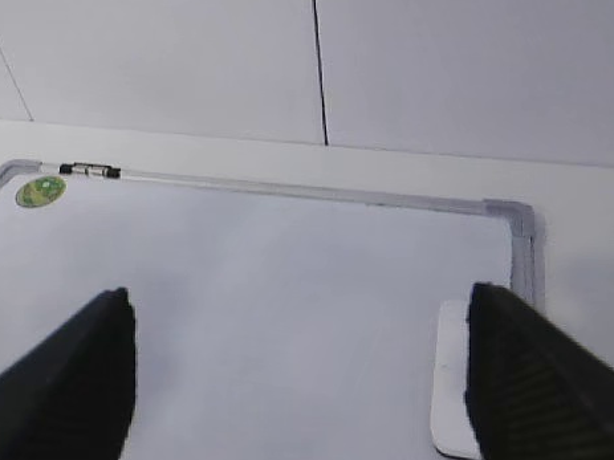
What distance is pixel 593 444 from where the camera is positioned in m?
0.076

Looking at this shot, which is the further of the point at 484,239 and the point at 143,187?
the point at 143,187

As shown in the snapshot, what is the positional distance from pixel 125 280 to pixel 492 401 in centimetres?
56.9

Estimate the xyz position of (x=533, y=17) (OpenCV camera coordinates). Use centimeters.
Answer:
(21.3, -20.0, 60.5)

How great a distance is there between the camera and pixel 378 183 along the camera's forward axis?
28.15 inches

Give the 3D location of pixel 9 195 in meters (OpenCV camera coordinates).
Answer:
(-0.342, -0.040, 0.752)

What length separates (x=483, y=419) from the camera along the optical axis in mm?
114

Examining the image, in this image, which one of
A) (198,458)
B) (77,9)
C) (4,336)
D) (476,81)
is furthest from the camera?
(77,9)

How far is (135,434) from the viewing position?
1.711 ft

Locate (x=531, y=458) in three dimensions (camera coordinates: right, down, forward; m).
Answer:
(0.032, 0.032, 0.095)

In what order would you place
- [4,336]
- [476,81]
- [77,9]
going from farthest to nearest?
1. [77,9]
2. [476,81]
3. [4,336]

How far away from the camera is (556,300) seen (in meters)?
0.579

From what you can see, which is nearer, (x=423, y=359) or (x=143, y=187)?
(x=423, y=359)

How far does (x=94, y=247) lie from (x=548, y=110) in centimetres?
49.0

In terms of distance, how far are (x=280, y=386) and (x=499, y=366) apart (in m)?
0.448

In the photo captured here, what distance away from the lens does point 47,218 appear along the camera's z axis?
0.716m

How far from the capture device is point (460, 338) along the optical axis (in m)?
0.540

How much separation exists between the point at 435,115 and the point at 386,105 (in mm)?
55

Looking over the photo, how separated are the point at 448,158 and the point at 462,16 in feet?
0.557

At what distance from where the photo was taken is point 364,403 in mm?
519

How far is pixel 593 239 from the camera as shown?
62.5 cm

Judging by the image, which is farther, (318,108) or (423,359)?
(318,108)

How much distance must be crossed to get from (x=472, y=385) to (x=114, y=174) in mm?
696
